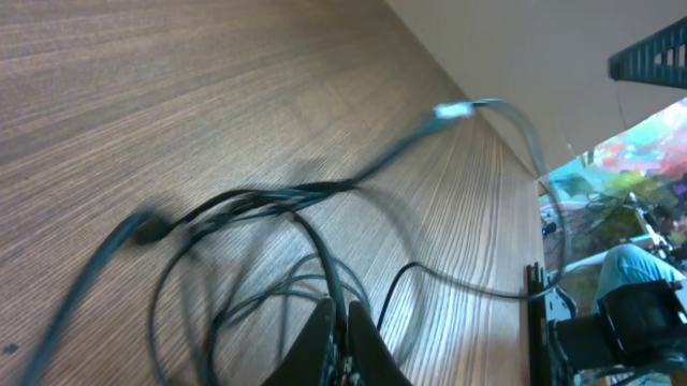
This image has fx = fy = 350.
1. what is distance of the surface at 280,104 to the camera
384 mm
2. Which of the surface at 566,16 and the surface at 662,310 is at the greater distance from the camera?
the surface at 566,16
3. What depth would a depth sensor at the camera report for the surface at 30,131?
215 mm
4. Could you estimate how far the surface at 54,309 is from the camera?
181 mm
5. From the surface at 30,131, how far is the surface at 625,210?
2731 mm
6. The surface at 625,210 farther than the surface at 613,119 by?
1360 mm
7. dist the surface at 662,310 to the surface at 54,309?
541 mm
